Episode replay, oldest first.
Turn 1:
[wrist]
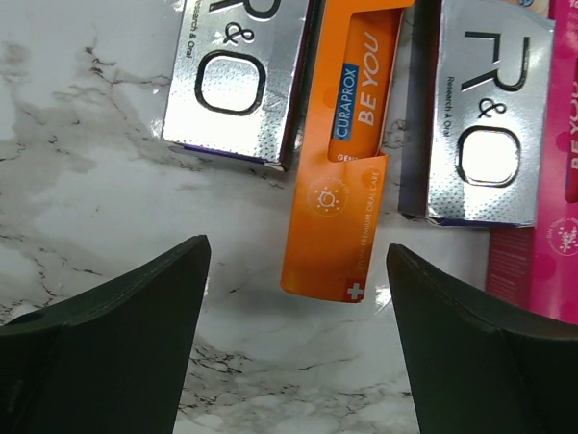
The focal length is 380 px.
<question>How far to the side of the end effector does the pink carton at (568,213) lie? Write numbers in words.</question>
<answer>Right one hundred fourteen millimetres.</answer>
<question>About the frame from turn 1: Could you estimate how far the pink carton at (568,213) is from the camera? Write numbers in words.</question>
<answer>One hundred fifty-six millimetres.</answer>
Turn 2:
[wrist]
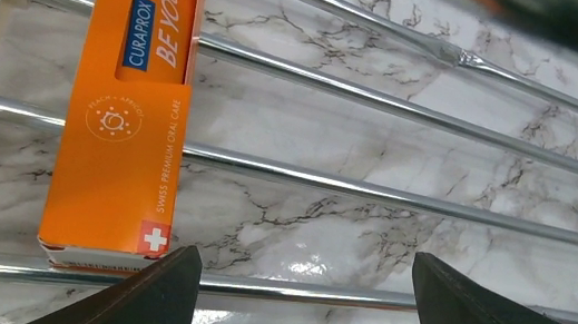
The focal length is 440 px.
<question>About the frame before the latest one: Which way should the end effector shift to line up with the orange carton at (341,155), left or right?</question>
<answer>Right.</answer>
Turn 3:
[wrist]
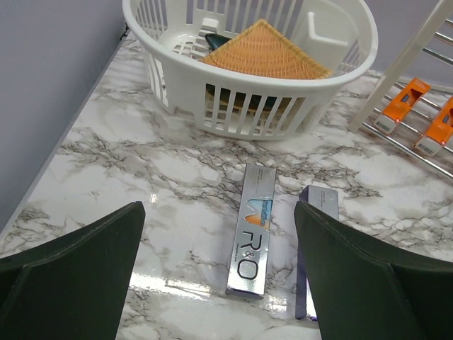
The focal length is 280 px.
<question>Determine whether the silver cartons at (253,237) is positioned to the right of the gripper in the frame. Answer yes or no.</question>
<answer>Yes.</answer>
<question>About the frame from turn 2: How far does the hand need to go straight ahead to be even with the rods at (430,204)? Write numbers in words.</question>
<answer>Ninety-six millimetres.</answer>
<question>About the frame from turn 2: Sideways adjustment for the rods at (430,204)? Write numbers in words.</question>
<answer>Right seventy-four millimetres.</answer>
